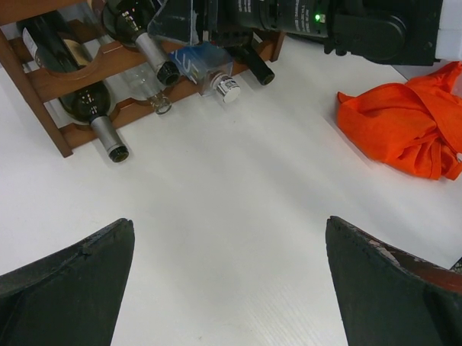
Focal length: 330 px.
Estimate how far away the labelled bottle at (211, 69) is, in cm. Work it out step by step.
Actual size ≈ 6.9 cm
Edge pixels: (195, 83), (229, 55)
Size in the image = √((229 - 195)² + (83 - 55)²) = 44 px
Depth = focal length × actual size / size in the image = 330 × 6.9 / 44 = 51.8 cm
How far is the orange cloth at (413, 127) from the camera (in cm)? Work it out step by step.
Actual size ≈ 16.2 cm
Edge pixels: (402, 84), (427, 177)
Size in the image = √((427 - 402)² + (177 - 84)²) = 96 px
Depth = focal length × actual size / size in the image = 330 × 16.2 / 96 = 55.7 cm
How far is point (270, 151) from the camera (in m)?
0.55
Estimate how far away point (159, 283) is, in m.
0.44
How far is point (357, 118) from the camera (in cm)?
54.7
